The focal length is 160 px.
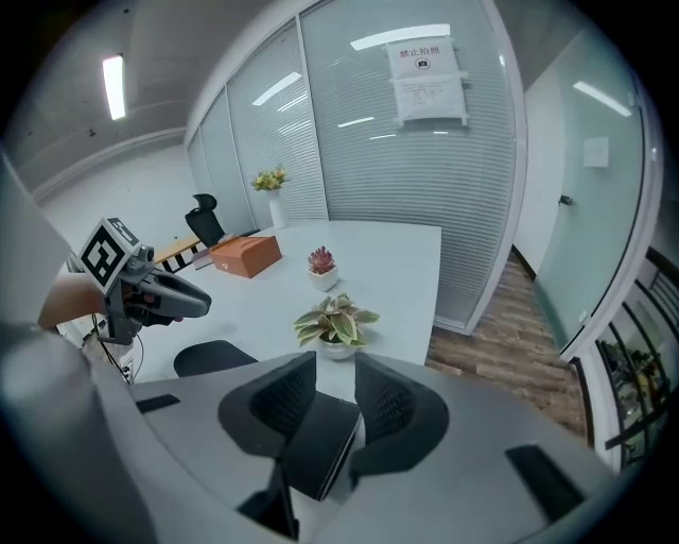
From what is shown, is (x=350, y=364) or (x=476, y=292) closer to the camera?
(x=350, y=364)

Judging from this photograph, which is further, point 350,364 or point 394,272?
point 394,272

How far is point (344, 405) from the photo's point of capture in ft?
0.495

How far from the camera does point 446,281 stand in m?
0.892

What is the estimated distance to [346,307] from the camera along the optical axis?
0.197 m

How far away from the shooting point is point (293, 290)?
0.360 metres

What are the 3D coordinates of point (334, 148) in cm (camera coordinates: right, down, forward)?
(-1.4, -78.6, 85.2)

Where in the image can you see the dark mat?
(317,440)

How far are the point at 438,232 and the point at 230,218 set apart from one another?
2.539 meters

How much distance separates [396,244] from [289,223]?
2.577ft

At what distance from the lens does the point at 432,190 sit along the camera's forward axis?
704 millimetres

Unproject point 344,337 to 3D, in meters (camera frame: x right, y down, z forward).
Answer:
(0.007, 0.062, 0.149)

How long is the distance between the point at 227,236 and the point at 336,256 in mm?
1396

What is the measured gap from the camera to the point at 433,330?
1.019 meters

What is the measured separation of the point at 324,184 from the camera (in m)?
1.017

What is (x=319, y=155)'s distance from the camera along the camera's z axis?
3.009 ft

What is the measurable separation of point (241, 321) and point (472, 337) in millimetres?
1352

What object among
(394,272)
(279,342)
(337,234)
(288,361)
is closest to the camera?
(288,361)
